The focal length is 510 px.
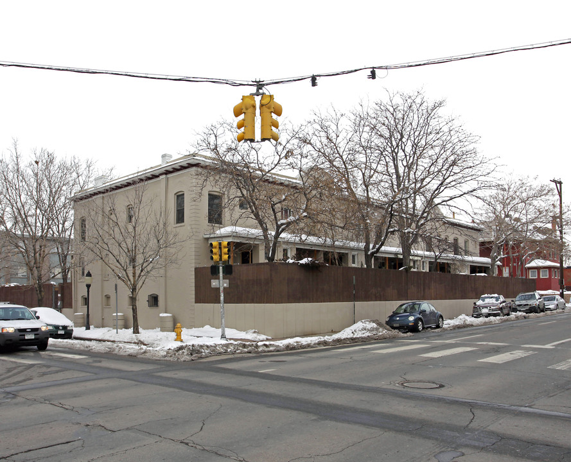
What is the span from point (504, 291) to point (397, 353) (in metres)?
34.6

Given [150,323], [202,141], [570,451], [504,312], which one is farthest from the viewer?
[504,312]

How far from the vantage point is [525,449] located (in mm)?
6145

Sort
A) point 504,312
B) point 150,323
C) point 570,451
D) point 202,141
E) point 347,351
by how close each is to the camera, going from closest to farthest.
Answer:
point 570,451 → point 347,351 → point 202,141 → point 150,323 → point 504,312

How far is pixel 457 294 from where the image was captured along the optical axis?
124 ft

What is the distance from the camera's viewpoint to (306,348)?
60.6 feet

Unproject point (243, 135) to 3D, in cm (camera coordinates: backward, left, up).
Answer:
(-1045, 85, 195)

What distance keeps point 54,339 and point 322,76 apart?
17.1 m

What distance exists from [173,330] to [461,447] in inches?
891

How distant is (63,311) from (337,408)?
3302 centimetres

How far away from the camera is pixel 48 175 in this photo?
1254 inches

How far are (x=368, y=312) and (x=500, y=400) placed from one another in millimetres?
18648

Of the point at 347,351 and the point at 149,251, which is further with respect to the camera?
the point at 149,251

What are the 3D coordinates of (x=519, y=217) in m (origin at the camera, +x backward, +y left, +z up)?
(-48.47, -22.18, 1.25)

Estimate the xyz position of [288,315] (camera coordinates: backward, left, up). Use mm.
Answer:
(-22375, -112, -3688)

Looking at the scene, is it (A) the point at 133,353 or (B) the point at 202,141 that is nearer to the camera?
(A) the point at 133,353

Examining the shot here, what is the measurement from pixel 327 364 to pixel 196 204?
15.9 meters

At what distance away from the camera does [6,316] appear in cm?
1856

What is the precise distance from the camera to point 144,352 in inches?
663

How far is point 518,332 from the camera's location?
2247 cm

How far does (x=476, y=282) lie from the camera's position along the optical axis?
4044 centimetres

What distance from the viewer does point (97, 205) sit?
2992cm

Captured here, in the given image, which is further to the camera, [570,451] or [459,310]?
[459,310]
